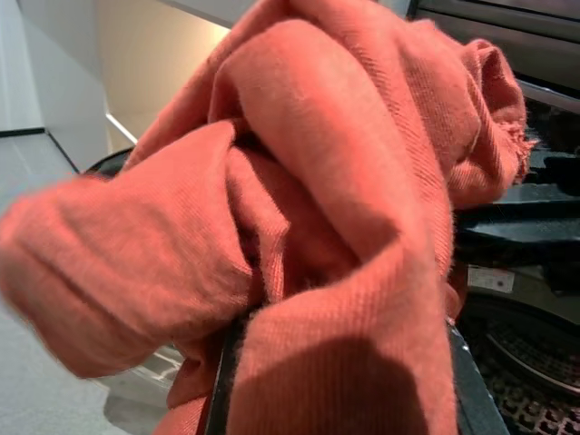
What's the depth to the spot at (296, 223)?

0.078 meters

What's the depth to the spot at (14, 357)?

0.746 meters

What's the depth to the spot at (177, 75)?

0.894 meters

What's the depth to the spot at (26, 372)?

0.725 meters

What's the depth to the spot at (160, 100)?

0.903 meters

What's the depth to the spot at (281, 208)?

0.079 meters

